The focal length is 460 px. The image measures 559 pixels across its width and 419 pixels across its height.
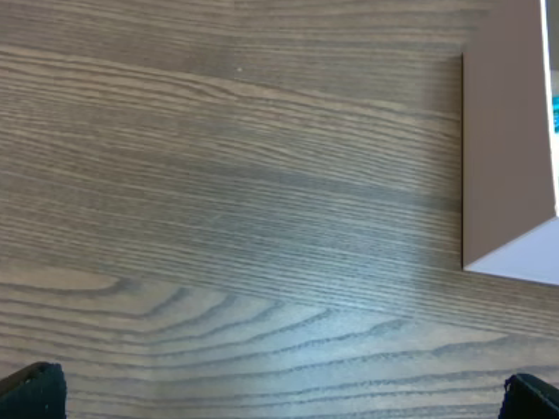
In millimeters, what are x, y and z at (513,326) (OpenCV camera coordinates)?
(154, 77, 297)

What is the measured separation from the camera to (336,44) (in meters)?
0.371

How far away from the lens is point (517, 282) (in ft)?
1.011

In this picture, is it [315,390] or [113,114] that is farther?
[113,114]

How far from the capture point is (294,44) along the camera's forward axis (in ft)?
1.207

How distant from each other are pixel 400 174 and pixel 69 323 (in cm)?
24.1

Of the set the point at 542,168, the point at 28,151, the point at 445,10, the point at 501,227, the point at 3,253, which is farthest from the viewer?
the point at 445,10

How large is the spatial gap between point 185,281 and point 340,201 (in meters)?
0.118

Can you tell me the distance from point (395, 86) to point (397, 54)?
0.032 m

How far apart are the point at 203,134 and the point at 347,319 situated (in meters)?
0.163

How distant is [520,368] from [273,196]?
0.642 feet

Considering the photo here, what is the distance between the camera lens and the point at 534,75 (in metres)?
0.257

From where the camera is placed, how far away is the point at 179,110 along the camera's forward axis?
337mm

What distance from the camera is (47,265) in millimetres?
288

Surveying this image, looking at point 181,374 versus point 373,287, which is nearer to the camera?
point 181,374

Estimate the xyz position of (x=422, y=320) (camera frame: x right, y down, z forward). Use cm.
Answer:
(9.3, 7.2, 29.4)

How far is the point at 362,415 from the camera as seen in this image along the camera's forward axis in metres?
0.269

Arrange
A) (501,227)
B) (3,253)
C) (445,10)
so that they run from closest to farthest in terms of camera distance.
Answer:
(501,227)
(3,253)
(445,10)

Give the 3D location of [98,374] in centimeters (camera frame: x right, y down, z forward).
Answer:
(-10.7, 9.8, 26.7)

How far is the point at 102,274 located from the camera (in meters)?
0.288

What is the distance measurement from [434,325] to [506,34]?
0.643 feet

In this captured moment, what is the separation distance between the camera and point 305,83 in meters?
0.355
